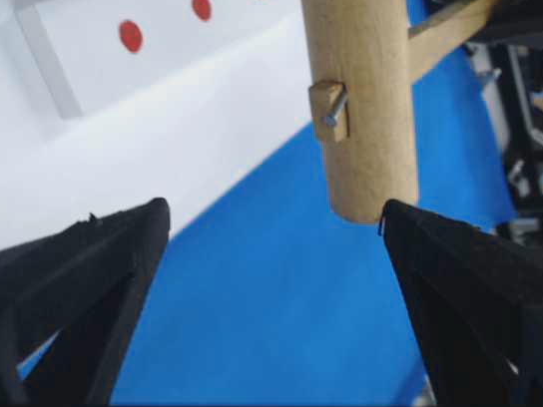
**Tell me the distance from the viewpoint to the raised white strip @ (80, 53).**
30.3 cm.

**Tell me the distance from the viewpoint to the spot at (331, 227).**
51.5 cm.

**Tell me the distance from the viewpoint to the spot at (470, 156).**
76.1 cm.

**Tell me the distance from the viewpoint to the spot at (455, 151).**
72.7 cm.

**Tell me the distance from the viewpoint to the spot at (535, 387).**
9.0 cm.

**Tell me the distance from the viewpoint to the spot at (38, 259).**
11.2 cm.

